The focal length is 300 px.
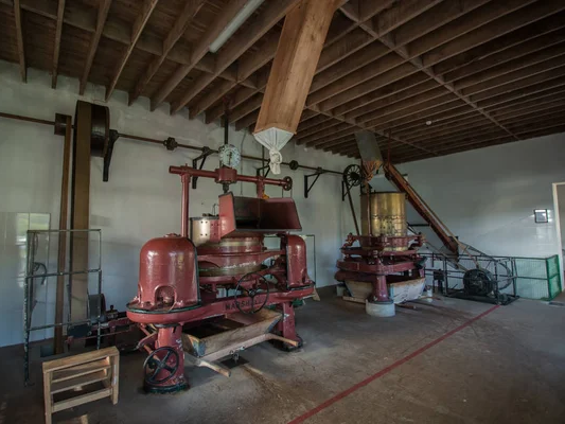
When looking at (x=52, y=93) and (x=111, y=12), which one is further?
(x=52, y=93)

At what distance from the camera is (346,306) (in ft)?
19.8

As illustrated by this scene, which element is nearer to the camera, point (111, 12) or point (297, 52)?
point (297, 52)

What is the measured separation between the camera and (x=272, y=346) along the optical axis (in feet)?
13.2

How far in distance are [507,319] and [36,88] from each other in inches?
321

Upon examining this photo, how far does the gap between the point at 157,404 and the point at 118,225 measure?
120 inches

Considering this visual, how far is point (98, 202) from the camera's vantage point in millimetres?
4770

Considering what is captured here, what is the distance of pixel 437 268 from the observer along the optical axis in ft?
26.5

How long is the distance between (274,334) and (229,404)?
4.00 feet

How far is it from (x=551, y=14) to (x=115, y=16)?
4.71m

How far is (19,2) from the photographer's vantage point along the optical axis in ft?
9.71

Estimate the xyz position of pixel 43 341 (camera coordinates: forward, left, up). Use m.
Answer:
(4.28, 3.34, -1.82)

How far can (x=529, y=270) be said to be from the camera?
22.2 ft

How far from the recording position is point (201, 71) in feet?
14.9

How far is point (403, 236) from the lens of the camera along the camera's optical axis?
246 inches

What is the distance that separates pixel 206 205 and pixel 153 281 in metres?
3.20

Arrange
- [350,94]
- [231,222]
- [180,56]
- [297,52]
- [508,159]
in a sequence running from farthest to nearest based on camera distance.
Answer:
1. [508,159]
2. [350,94]
3. [180,56]
4. [231,222]
5. [297,52]

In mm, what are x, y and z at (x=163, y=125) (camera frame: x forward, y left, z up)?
(5559, 2179, 1590)

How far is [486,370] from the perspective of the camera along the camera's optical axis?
315cm

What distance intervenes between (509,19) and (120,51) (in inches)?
188

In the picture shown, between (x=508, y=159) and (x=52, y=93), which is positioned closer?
(x=52, y=93)

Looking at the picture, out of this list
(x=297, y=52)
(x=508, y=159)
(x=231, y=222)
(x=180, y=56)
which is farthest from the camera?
(x=508, y=159)

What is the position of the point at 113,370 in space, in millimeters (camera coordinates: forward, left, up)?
(2721, 1509, -1422)
